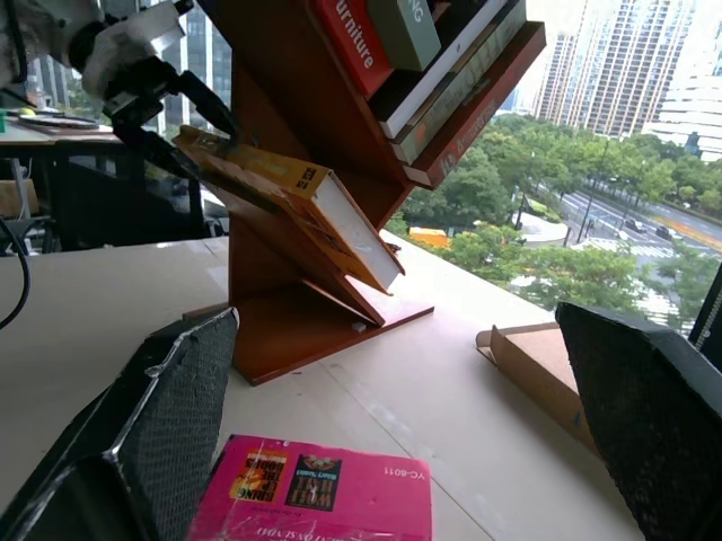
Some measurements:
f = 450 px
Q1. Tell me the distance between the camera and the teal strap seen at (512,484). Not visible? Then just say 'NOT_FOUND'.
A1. NOT_FOUND

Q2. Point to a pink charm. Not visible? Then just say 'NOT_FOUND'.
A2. NOT_FOUND

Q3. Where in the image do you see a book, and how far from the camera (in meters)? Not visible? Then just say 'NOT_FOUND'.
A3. (295,186), 0.342 m

